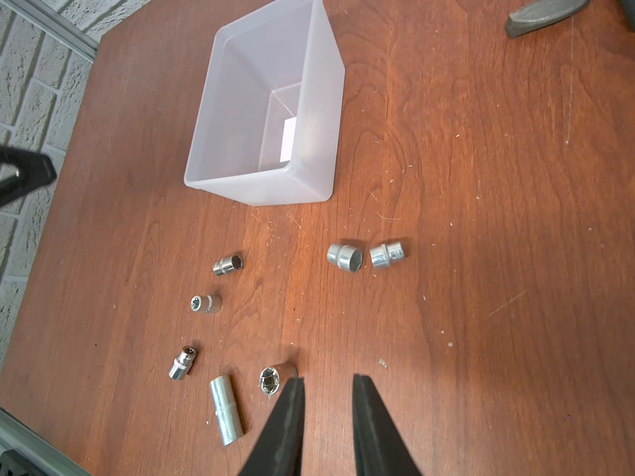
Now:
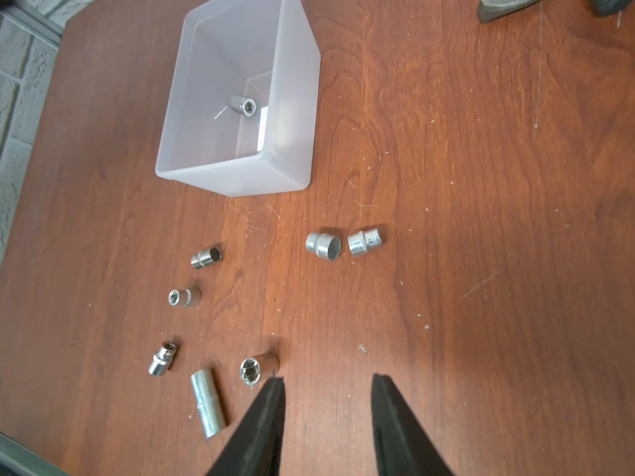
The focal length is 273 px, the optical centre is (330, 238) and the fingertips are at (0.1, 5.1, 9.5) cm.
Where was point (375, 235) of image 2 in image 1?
[398, 248]
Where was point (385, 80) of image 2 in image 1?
[409, 93]
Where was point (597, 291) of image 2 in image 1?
out of view
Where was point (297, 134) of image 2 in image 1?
[322, 147]
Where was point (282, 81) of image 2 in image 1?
[309, 95]
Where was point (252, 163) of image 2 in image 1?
[278, 175]
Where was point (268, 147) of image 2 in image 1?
[295, 160]
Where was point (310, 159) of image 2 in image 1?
[333, 171]
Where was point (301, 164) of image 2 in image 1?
[325, 176]
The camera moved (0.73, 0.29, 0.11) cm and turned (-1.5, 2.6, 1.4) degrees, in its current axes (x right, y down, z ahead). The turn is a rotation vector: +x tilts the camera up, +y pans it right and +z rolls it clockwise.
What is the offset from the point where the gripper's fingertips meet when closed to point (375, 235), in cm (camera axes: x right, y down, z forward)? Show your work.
In image 1: (398, 248)
Lens distortion: small
With the camera's turn undone = (398, 248) rotated by (1.5, -2.6, -1.4) degrees = (385, 239)
Parallax in x = 385 − 375 = 10 px
Pixels from centre = 385 − 330 = 55 px
Depth = (focal length × move right − pixels from centre × move ahead) / parallax = (273 × 0.73 − 55 × 0.11) / 10 = (199.29 − 6.05) / 10 = 193.24 / 10 = 19.3 cm
Right of the camera = (x − centre x) × depth / focal length = (375 − 330) × 19.3 / 273 = 3.2 cm
Down from the camera = (y − centre y) × depth / focal length = (235 − 238) × 19.3 / 273 = -0.2 cm
Offset = (right, down, depth) − fingertips = (3.2, -0.2, 19.3) − (0.1, 5.1, 9.5) = (3.1, -5.3, 9.8) cm
If I closed now, would that point be between the fingertips? no
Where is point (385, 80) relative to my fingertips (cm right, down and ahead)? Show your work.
In image 1: (409, 93)
Lens distortion: small
With the camera's turn undone = (409, 93) rotated by (1.5, -2.6, -1.4) degrees = (393, 84)
Parallax in x = 393 − 385 = 8 px, too small to triangulate
Depth by eye ≈ 22.8 cm
Right of the camera ≈ 4.6 cm
Down from the camera ≈ -12.4 cm
Offset = (right, down, depth) − fingertips = (4.6, -12.4, 22.8) − (0.1, 5.1, 9.5) = (4.5, -17.5, 13.3) cm
If I closed now, would that point be between the fingertips? no
